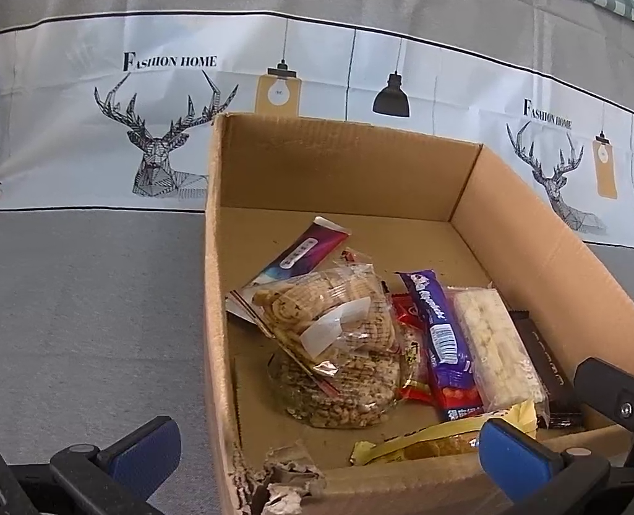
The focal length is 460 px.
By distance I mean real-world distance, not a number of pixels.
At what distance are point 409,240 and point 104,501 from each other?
1.449 ft

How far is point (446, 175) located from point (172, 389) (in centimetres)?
35.3

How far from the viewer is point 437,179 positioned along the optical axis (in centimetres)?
48.9

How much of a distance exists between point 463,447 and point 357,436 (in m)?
0.08

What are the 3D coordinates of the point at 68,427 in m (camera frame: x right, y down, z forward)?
(-0.174, 0.112, 0.269)

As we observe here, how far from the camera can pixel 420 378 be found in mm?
315

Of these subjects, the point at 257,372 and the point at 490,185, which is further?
the point at 490,185

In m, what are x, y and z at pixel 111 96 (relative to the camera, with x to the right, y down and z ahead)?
(-0.267, -0.216, 0.535)

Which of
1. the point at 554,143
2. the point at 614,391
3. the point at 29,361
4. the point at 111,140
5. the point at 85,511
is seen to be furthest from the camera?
the point at 554,143

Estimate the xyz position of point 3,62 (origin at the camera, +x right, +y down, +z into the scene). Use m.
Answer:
(-0.423, -0.279, 0.478)

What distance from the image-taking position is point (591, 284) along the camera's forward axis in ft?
1.06

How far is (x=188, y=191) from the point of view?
535 millimetres

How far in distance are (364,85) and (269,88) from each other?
13.9cm

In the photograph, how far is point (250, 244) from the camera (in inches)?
16.71

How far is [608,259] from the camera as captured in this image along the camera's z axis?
2.025 ft

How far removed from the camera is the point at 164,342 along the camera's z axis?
351 millimetres

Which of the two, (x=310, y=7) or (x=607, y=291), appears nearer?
(x=607, y=291)

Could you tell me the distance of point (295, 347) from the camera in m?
0.27

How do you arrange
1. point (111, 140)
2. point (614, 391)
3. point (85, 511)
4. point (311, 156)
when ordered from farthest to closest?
1. point (111, 140)
2. point (311, 156)
3. point (614, 391)
4. point (85, 511)

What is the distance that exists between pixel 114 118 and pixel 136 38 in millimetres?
115

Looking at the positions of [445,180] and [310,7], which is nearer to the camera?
[445,180]

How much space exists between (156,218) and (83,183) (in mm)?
125

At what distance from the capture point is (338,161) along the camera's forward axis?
0.46m
